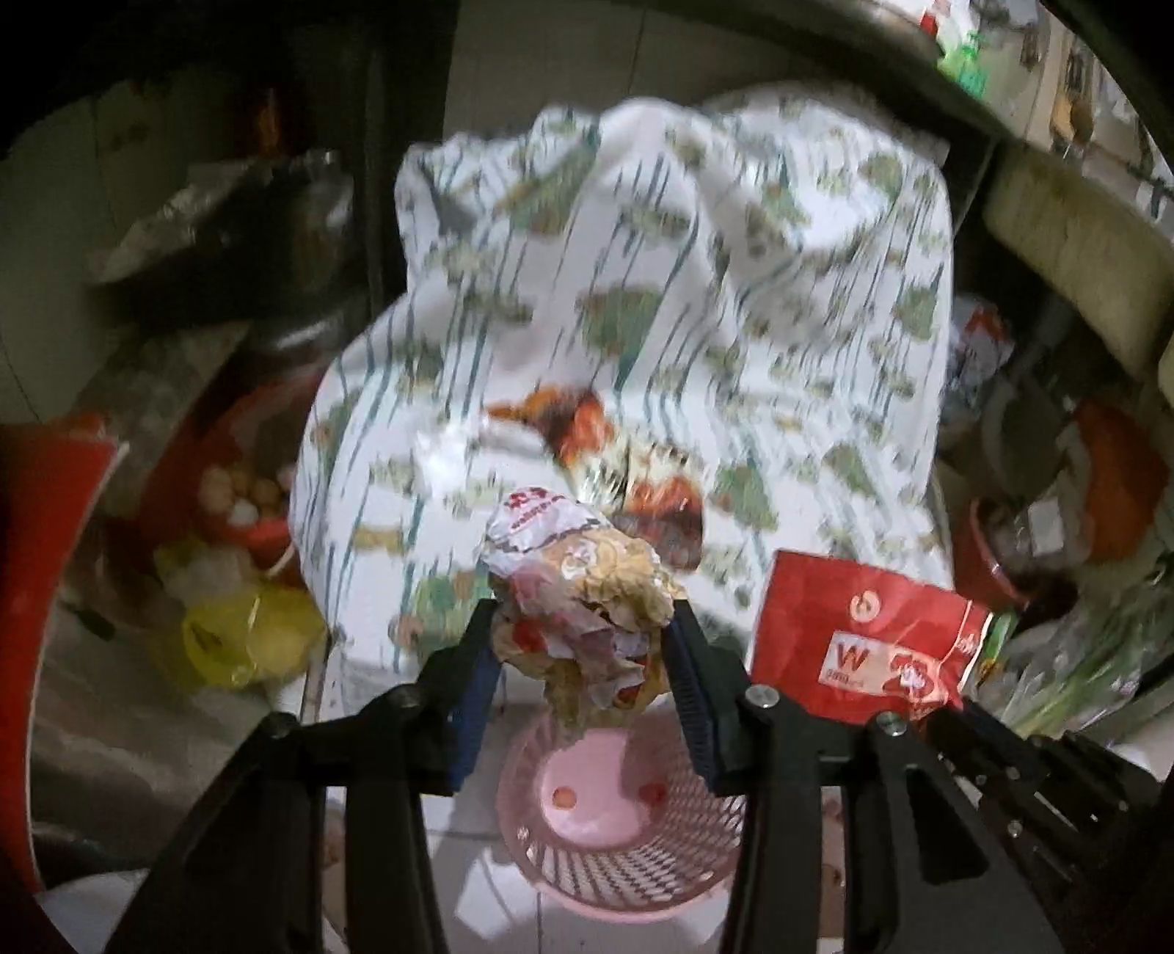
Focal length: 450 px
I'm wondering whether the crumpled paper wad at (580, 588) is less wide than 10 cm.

yes

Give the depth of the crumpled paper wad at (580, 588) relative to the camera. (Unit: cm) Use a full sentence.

Looking through the camera, the crumpled paper wad at (580, 588) is about 11.2 cm away.

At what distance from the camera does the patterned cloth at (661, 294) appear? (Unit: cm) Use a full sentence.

Measured from the camera, the patterned cloth at (661, 294) is 33.2 cm away.

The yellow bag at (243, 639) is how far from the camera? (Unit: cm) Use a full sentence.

In camera coordinates, the yellow bag at (243, 639) has a depth of 32.8 cm.

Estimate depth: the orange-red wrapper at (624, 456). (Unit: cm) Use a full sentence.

Along the camera's viewing axis, the orange-red wrapper at (624, 456) is 36.2 cm out.

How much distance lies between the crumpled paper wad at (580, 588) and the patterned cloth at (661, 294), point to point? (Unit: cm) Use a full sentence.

In the real scene, the crumpled paper wad at (580, 588) and the patterned cloth at (661, 294) are separated by 29.4 cm, point to point.

